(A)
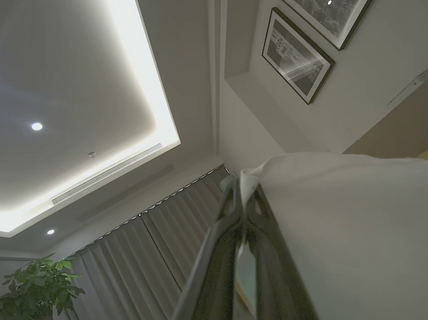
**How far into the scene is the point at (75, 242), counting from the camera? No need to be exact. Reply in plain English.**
Depth: 3.4 metres.

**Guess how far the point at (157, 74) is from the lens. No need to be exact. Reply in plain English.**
I'd estimate 2.1 metres.

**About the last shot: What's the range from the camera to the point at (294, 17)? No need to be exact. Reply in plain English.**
1.5 metres from the camera.

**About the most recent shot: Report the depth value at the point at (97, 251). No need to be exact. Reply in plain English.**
I'd estimate 3.4 metres.

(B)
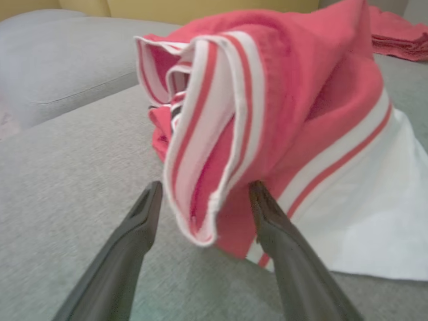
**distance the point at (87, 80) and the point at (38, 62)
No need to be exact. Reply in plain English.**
Best guess: 0.2 metres.

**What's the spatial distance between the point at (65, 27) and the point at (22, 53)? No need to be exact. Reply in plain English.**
0.3 metres or so.

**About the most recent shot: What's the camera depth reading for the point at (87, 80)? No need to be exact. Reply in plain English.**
The depth is 0.4 metres.

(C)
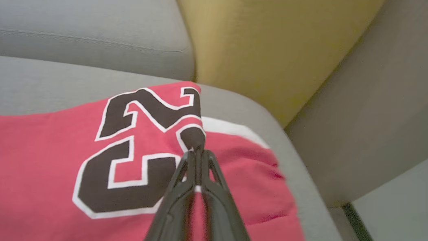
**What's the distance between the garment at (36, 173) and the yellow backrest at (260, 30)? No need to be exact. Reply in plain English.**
They're about 0.4 metres apart.

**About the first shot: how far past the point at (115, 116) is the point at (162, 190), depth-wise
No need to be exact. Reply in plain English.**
Approximately 1.3 metres.

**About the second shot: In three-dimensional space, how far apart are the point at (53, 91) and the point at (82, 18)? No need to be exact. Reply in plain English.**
0.9 metres

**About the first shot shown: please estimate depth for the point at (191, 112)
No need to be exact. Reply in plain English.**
That's 2.8 metres.

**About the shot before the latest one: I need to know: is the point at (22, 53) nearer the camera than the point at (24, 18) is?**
yes

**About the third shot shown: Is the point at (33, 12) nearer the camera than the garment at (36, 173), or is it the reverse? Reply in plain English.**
The closer one is the garment at (36, 173).

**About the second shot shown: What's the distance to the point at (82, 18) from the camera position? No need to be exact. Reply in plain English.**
Roughly 1.0 metres from the viewpoint.

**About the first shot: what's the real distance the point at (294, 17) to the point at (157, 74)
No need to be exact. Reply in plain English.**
Somewhere around 1.2 metres.

